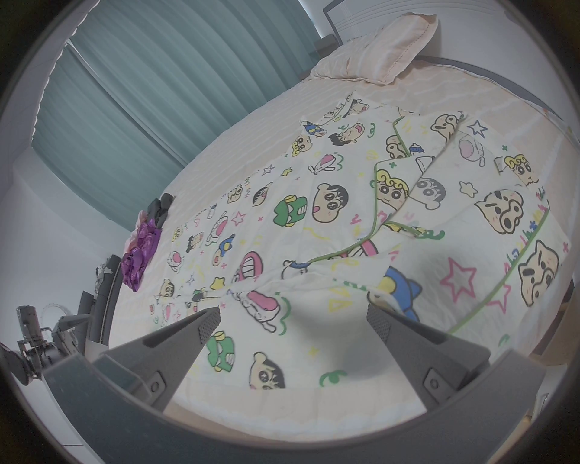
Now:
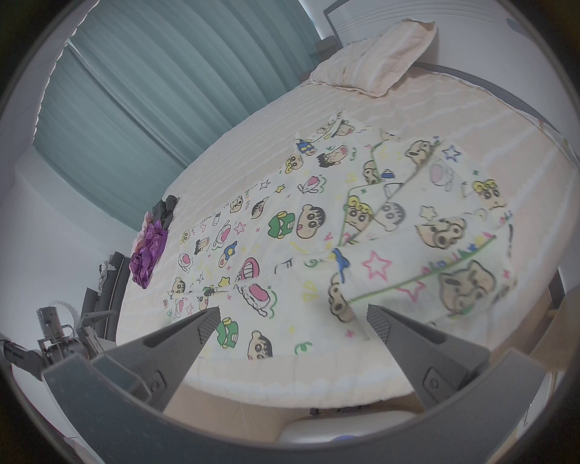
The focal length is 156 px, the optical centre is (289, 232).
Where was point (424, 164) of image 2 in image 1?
[451, 139]
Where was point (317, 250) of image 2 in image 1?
[342, 237]
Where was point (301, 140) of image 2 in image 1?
[308, 123]
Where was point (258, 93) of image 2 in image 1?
[258, 92]
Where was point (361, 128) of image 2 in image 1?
[376, 105]
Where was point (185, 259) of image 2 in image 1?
[176, 258]
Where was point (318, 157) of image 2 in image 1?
[330, 136]
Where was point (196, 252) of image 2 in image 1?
[188, 249]
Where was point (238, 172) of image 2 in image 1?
[237, 162]
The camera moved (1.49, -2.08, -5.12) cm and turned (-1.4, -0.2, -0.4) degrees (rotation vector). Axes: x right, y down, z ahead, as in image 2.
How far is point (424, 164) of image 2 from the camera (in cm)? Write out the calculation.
Same point in image 1: (451, 139)
Lens distortion: too large to triangulate
Depth: about 16.7 cm
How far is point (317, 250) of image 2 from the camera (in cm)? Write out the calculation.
Same point in image 1: (342, 237)
Lens distortion: small
With the camera's turn undone = (342, 237) rotated by (1.4, 0.2, 0.4) degrees = (343, 234)
Disparity in x = 343 - 317 = 26 px
Pixels from centre = 343 - 289 = 54 px
Depth = (focal length * move right - pixels from centre * move ahead) / disparity = (156 * 1.49 - 54 * (-5.12)) / 26 = (232.44 - (-276.48)) / 26 = 508.92 / 26 = 19.6 cm
